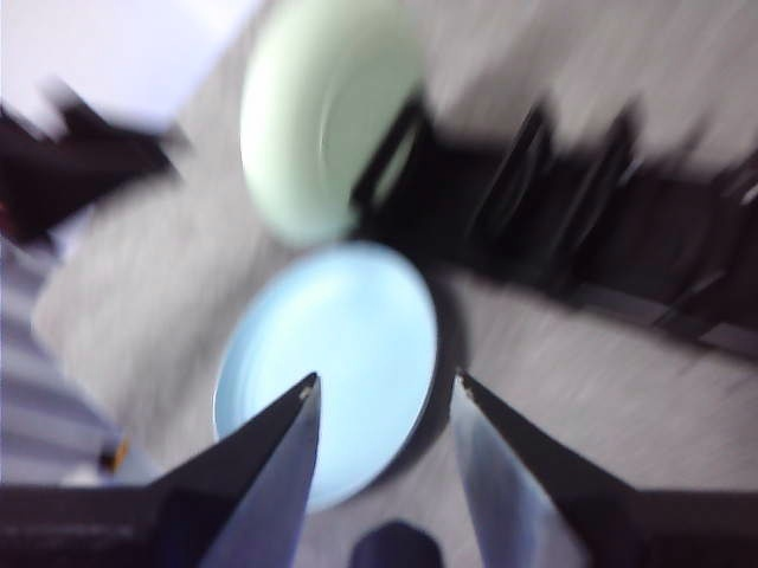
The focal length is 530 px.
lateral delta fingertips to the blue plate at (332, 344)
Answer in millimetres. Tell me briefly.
Measured left/right from the fingertips, the blue plate at (332, 344) sits 45 millimetres to the left.
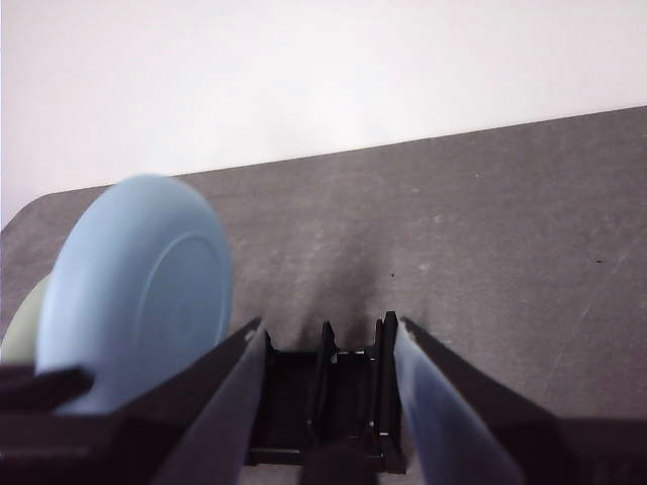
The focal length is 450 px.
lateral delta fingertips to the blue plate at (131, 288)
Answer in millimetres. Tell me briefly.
Measured left/right from the fingertips, the blue plate at (131, 288) sits 122 millimetres to the left.
